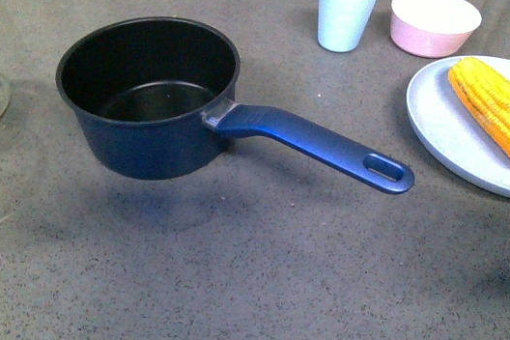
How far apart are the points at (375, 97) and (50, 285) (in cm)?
41.4
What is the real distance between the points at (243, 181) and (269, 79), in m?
0.17
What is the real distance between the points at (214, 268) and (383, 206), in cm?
17.6
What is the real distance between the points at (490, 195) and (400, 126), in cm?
11.9
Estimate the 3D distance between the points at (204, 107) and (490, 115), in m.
0.31
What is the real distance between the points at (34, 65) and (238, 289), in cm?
41.3
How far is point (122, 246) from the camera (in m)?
0.34
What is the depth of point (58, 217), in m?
0.35
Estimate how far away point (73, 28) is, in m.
0.57
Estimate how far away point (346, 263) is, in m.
0.33
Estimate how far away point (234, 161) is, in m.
0.40
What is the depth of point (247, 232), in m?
0.35
